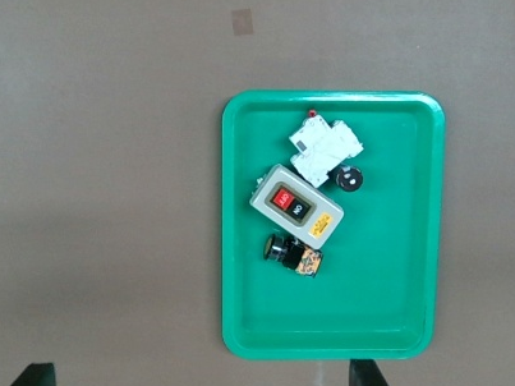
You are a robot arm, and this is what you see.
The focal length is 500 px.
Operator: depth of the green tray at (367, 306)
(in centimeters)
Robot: around 63.1 centimeters
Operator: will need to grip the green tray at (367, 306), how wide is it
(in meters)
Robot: around 0.262 meters
